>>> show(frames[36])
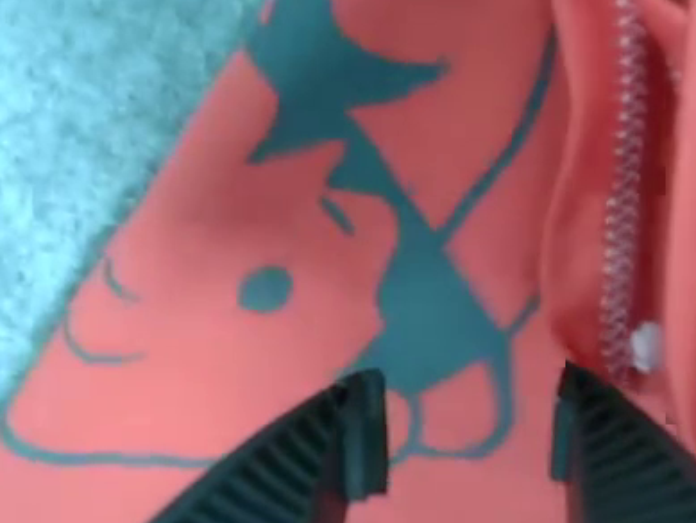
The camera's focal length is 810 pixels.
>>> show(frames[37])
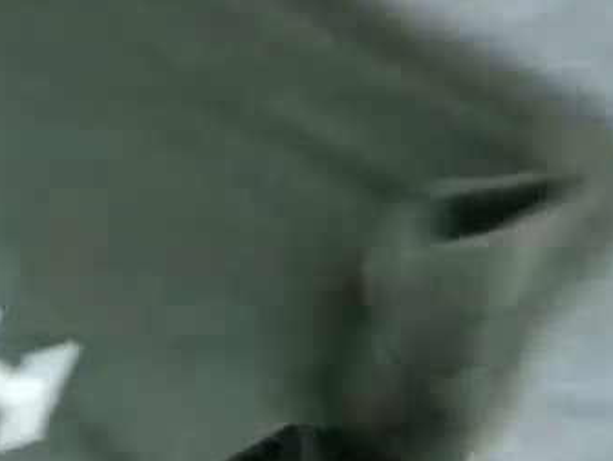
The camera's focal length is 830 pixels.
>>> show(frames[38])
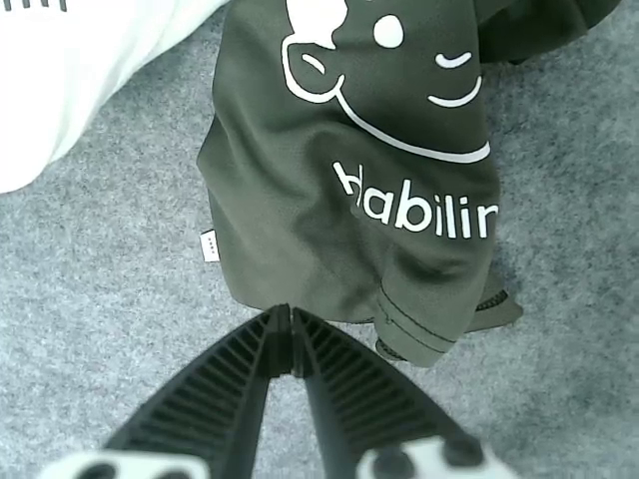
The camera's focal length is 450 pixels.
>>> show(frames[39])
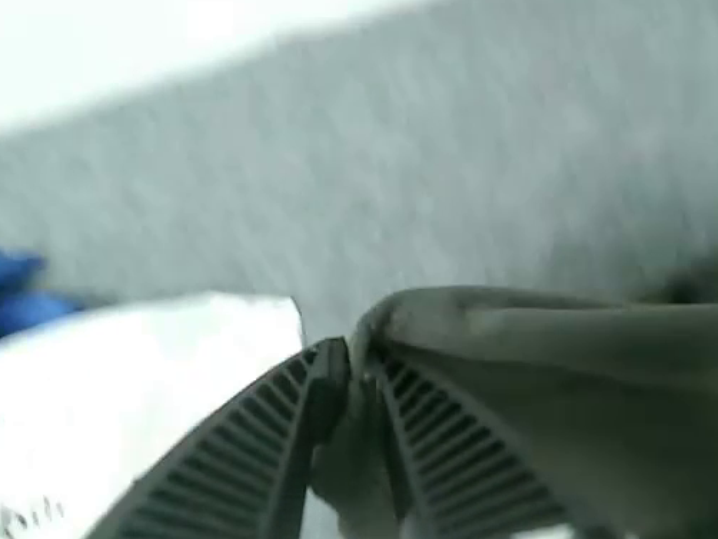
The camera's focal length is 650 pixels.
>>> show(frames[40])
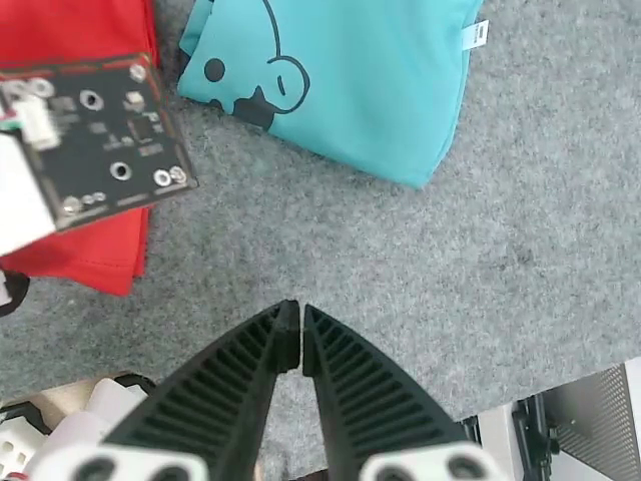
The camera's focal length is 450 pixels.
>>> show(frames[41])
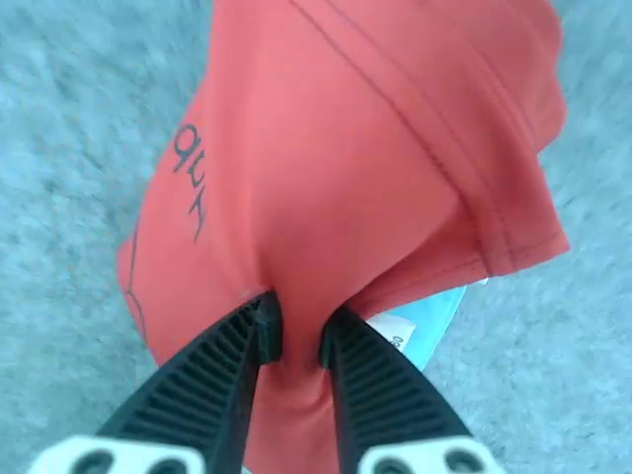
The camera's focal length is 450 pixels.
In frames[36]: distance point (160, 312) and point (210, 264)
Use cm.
1.6 centimeters
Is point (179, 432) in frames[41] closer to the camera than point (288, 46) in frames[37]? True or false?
True
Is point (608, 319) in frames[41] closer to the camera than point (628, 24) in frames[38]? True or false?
False
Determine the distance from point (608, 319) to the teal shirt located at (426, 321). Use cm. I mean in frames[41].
13.6 centimeters
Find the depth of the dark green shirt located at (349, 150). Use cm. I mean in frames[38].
15.5 centimeters
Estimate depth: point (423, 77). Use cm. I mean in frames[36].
14.9 centimeters
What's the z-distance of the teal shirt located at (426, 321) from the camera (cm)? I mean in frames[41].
22.4 centimeters
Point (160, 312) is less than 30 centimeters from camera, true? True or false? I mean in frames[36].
True
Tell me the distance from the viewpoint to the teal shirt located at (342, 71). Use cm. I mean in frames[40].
23.9 centimeters
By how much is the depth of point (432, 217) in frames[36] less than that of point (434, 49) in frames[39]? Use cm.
23.8 centimeters
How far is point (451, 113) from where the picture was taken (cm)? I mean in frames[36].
15.1 centimeters
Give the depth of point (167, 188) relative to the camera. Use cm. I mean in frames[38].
18.3 centimeters
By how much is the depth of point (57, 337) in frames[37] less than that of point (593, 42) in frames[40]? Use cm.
18.2 centimeters
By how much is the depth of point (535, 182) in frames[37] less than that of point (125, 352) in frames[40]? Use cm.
12.3 centimeters
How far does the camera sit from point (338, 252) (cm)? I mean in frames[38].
16.9 centimeters
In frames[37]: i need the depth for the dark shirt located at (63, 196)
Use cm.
12.2 centimeters
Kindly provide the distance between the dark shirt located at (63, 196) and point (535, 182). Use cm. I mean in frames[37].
6.8 centimeters
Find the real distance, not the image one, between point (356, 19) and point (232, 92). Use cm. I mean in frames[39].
9.2 centimeters
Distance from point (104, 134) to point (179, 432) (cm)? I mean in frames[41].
17.4 centimeters
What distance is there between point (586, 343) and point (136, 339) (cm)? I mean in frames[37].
7.1 centimeters
